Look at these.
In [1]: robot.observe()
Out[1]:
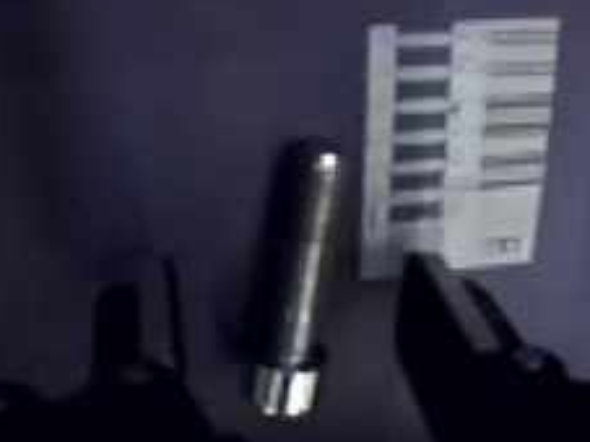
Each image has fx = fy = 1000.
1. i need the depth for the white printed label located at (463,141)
7.1 inches
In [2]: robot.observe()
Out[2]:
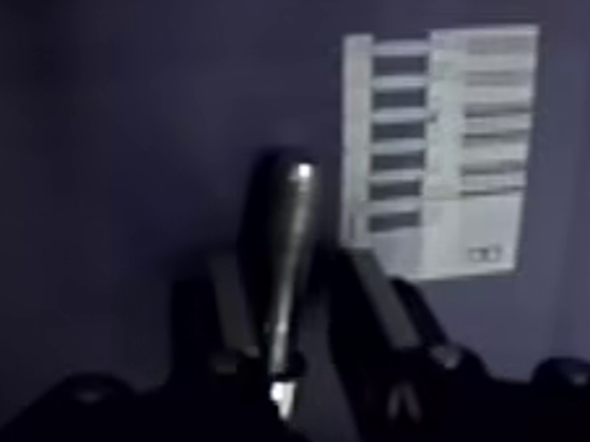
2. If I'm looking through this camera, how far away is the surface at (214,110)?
6.6 inches
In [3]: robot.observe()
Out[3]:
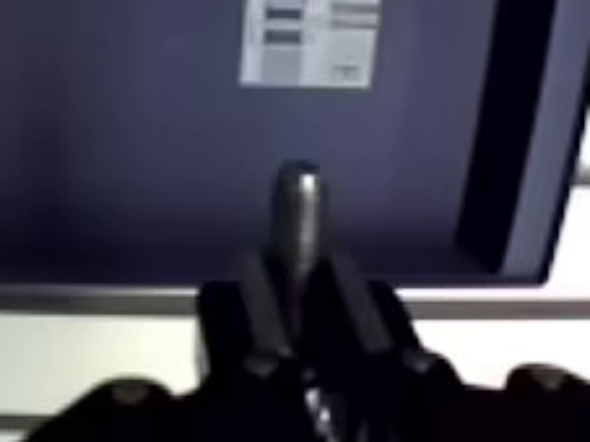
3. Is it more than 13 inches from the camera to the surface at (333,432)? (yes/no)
no
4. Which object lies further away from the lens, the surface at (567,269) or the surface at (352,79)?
the surface at (567,269)
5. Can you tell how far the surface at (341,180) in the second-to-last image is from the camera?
7.0 inches
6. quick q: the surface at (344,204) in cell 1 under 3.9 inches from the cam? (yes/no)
no
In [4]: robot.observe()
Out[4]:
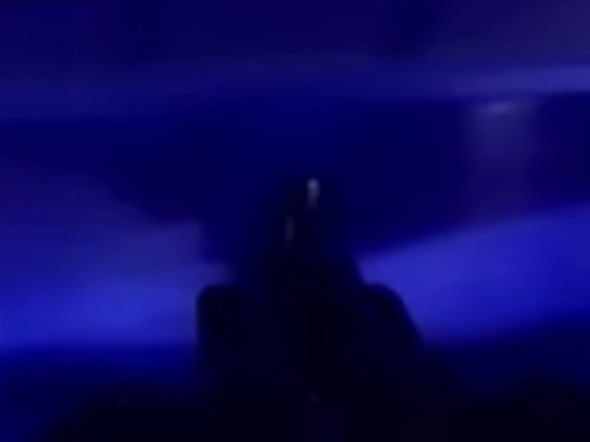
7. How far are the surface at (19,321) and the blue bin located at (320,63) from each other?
4.4 inches
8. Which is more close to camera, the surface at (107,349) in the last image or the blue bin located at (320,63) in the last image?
the blue bin located at (320,63) in the last image
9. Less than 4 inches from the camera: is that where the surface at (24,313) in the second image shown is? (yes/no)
no
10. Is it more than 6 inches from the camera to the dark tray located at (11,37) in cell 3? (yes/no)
yes
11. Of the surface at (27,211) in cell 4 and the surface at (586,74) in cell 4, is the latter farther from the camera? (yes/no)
no
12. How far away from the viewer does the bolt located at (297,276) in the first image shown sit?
7.0 inches
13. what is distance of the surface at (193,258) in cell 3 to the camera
11.0 inches
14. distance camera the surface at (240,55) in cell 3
10.3 inches
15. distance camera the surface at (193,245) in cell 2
7.1 inches
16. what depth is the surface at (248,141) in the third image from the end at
6.7 inches
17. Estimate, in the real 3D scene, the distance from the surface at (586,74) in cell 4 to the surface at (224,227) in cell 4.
3.8 inches
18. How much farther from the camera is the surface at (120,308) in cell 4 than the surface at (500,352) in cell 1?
2.0 inches
